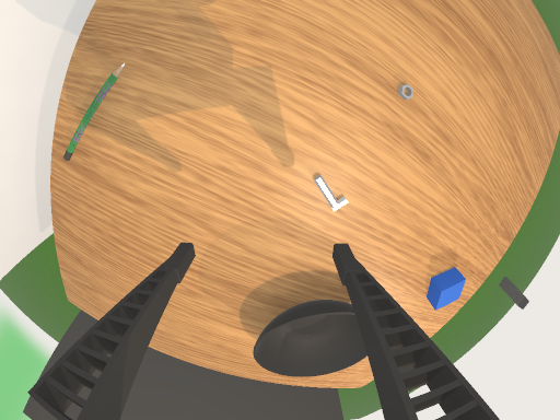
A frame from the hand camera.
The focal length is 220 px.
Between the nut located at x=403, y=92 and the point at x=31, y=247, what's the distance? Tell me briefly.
Going straight from the nut located at x=403, y=92 to the point at x=31, y=247 covers 74.1 cm.
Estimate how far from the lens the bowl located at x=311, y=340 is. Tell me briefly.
The z-distance from the camera to the bowl located at x=311, y=340 is 29.0 cm.
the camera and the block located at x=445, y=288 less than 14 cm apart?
no
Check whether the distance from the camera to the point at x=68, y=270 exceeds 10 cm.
yes
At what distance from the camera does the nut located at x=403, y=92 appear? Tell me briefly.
Relative to the camera, the nut located at x=403, y=92 sits at a depth of 15.8 cm.
